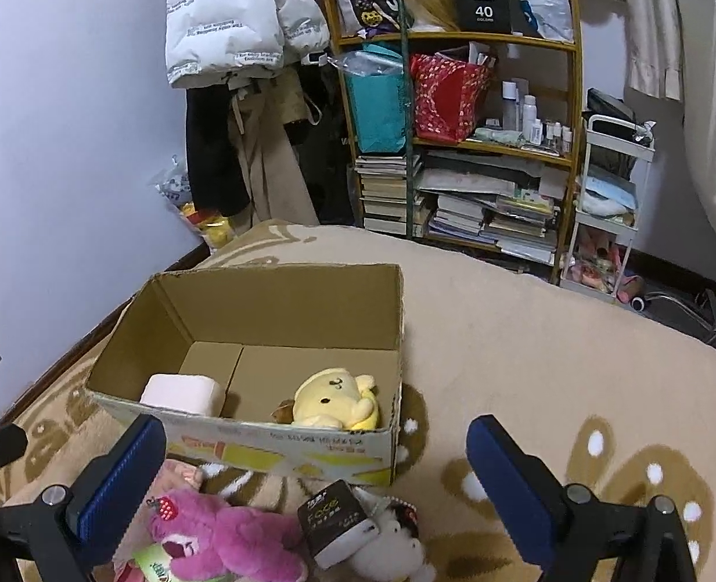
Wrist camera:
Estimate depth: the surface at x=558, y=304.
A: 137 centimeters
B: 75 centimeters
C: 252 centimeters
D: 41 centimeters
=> D: 41 centimeters
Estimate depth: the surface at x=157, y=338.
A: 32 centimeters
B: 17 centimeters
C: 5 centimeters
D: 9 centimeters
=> A: 32 centimeters
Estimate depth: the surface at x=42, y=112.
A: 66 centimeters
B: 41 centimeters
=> A: 66 centimeters
